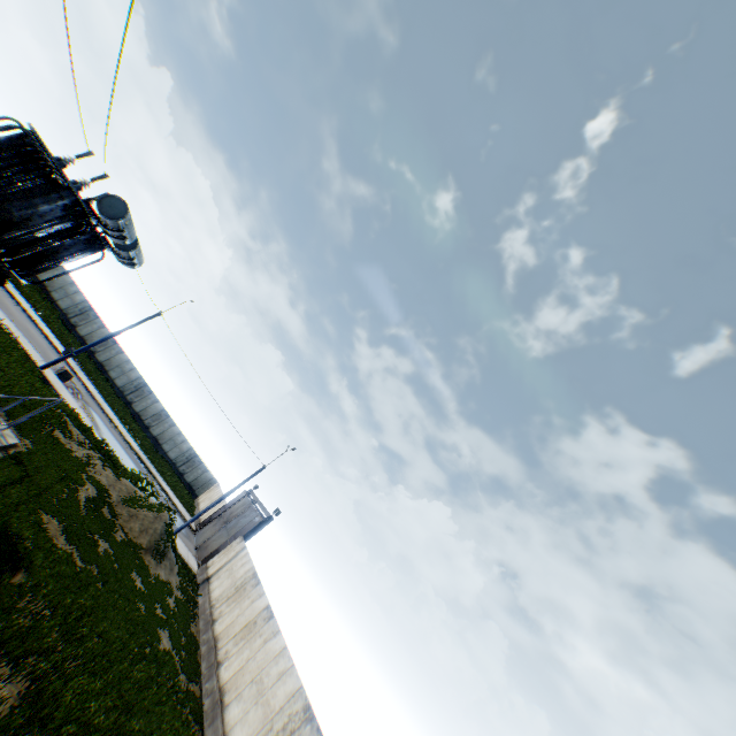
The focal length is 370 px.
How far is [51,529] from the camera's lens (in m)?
13.1

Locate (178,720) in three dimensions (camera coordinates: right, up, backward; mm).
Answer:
(-6189, -11531, -12039)

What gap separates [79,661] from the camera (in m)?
9.82

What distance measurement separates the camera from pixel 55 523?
13578mm

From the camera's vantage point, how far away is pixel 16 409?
15703 millimetres

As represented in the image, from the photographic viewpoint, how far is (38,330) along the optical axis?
30.3 meters

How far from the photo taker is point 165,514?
71.9 ft

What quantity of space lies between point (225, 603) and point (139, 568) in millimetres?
5548

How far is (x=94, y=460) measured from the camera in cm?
1994

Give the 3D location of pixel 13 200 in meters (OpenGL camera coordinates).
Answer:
(-9.62, 4.54, -9.98)

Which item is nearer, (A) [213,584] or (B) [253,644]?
(B) [253,644]

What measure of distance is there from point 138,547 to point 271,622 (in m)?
7.97

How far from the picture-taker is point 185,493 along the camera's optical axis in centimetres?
4216

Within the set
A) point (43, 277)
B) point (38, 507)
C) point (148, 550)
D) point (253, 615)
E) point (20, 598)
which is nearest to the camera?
point (20, 598)

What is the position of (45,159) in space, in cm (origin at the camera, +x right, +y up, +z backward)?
(-879, 569, -1003)

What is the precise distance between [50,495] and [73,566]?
324 centimetres

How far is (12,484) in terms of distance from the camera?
12359mm

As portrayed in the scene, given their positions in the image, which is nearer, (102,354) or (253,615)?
(253,615)

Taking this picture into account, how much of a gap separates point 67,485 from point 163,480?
2481cm

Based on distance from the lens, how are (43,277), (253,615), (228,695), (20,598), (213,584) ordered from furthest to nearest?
(43,277)
(213,584)
(253,615)
(228,695)
(20,598)

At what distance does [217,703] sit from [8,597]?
956 cm

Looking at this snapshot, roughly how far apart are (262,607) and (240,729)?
5793 millimetres

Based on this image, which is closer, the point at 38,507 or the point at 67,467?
the point at 38,507
